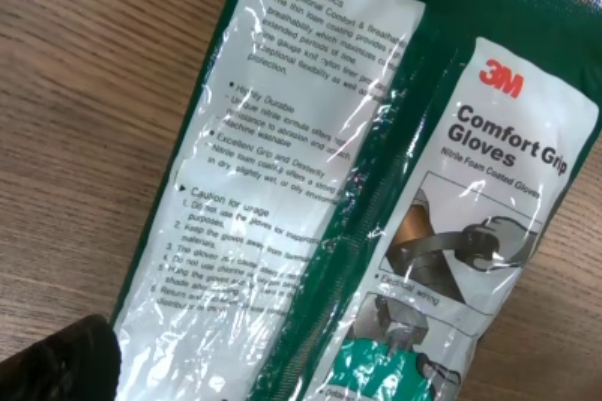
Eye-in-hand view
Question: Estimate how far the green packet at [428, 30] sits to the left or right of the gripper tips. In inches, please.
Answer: 0.7 in to the right

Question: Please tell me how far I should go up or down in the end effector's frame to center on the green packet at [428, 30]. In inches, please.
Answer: 1.7 in up

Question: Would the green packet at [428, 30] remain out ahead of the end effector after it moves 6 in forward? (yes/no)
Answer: no

